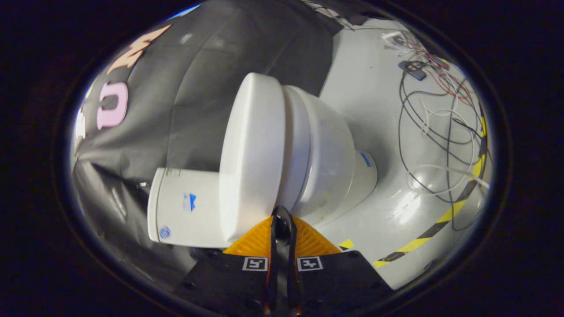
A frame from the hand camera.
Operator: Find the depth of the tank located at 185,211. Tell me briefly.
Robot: 36.6 cm.
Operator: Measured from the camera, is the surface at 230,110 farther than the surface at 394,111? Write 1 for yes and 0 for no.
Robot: 1
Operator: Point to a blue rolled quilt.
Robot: I'd need a view that shows the blue rolled quilt, and this one doesn't.
